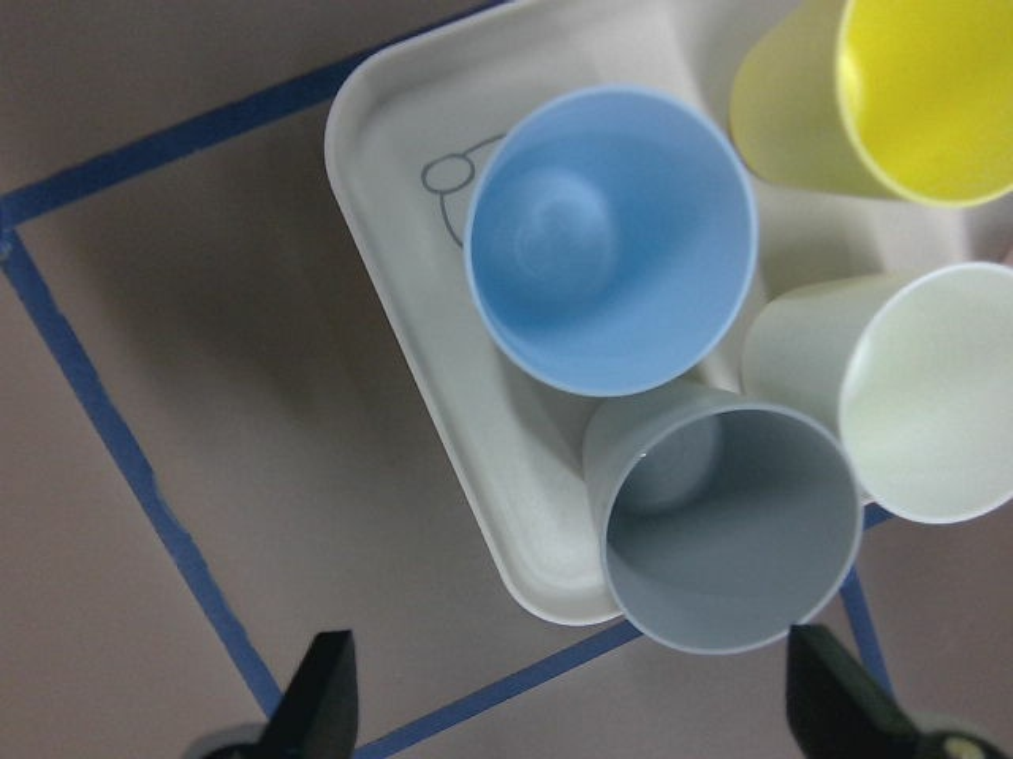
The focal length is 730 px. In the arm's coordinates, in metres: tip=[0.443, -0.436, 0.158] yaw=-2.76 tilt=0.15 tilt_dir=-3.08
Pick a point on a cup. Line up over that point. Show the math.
Cup: at (610, 233)
Where the gripper would land: (500, 486)
Gap right in the image ~ 0.036 m
Gap up in the image ~ 0.092 m
Image right, in the arm's axes = (cos(yaw), sin(yaw)) = (cos(-2.76), sin(-2.76)) = (-0.928, -0.372)
Image up, in the arm's axes = (-sin(yaw), cos(yaw)) = (0.372, -0.928)
Move = gap right * image right + gap up * image up = 0.036 * (-0.928, -0.372) + 0.092 * (0.372, -0.928) = (0.001, -0.099) m
Target = tip + move = (0.443, -0.436) + (0.001, -0.099) = (0.444, -0.535) m
Length of the move = sqrt(0.001**2 + (-0.099)**2) = 0.099 m
Lined up already (within 0.02 m)? 0.099 >= 0.02, so no
